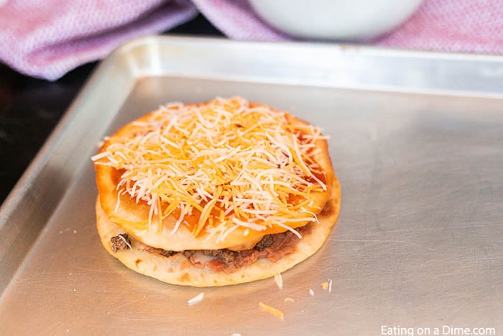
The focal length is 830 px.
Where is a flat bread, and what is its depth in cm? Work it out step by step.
Pixel: (215, 192)
Endpoints: (97, 198), (338, 185)
Size in the image = sqrt((338 - 97)^2 + (198 - 185)^2) = 241 px
Real size: about 14.3 cm
Distance from the camera = focal length * real size / size in the image = 830 * 14.3 / 241 = 49.2 cm
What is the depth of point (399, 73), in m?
0.635
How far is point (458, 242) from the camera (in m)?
0.505
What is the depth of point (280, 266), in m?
0.489
